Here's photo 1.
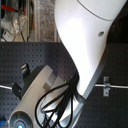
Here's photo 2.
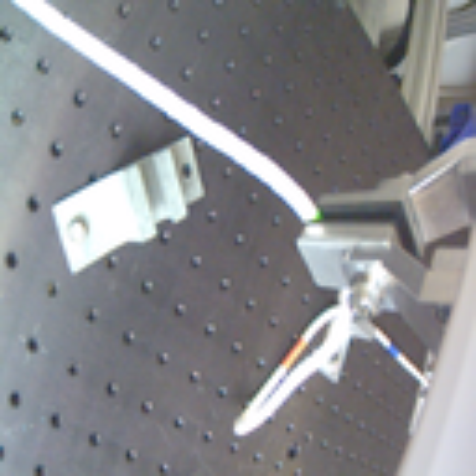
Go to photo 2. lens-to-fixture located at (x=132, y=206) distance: 19.3 cm
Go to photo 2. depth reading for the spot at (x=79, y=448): 20.3 cm
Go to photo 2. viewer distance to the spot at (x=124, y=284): 21.9 cm
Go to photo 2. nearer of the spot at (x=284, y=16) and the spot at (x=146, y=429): The spot at (x=146, y=429)
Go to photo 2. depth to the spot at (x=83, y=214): 20.1 cm
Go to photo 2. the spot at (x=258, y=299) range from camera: 27.7 cm
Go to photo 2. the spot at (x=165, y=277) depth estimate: 23.4 cm
